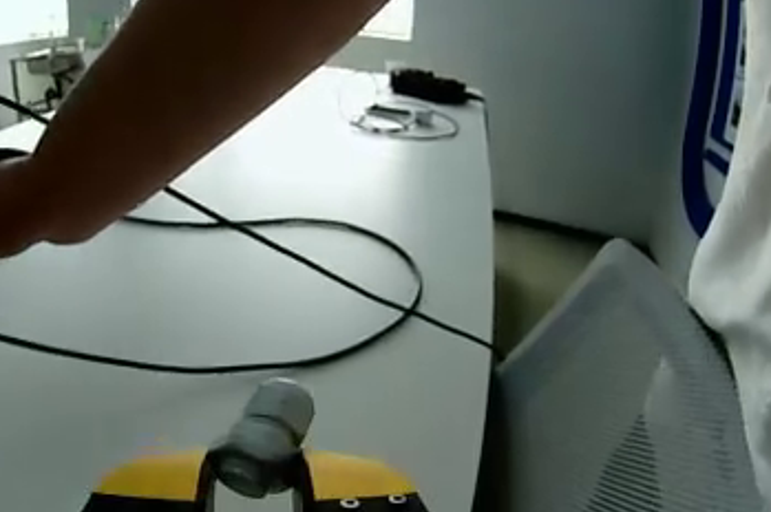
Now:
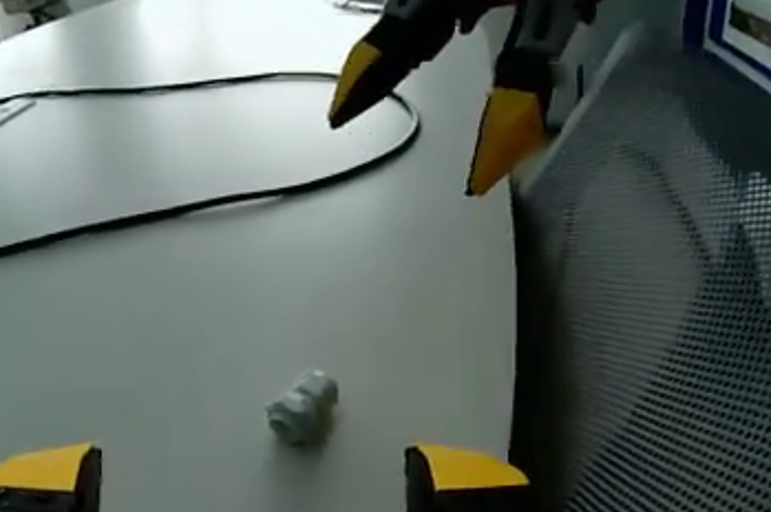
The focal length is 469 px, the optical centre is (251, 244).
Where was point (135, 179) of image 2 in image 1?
[163, 333]
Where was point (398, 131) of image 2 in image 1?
[402, 295]
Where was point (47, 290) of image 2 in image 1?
[89, 439]
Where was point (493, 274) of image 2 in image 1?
[460, 453]
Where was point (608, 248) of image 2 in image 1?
[557, 440]
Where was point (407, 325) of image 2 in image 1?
hidden
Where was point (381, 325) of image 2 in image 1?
hidden
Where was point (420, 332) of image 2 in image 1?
hidden
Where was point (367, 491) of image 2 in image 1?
out of view
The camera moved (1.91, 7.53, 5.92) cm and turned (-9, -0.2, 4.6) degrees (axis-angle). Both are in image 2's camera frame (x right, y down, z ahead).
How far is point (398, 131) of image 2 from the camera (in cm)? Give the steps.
Match in image 1: (402, 295)
Lens distortion: too large to triangulate
Depth ≈ 41.8 cm
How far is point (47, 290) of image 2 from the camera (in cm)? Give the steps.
Match in image 1: (89, 439)
Lens distortion: too large to triangulate
Depth ≈ 27.5 cm
